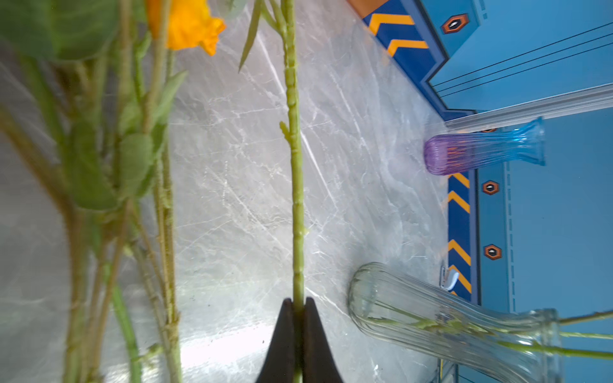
The distance from the camera to the spot at pixel <125, 367> comes out to 158 millimeters.
From the viewpoint of this photo, the spot at pixel <170, 295> is 179 millimeters away.
The distance of the spot at pixel <477, 31> from the spot at pixel <125, 367> is about 726 millimeters.
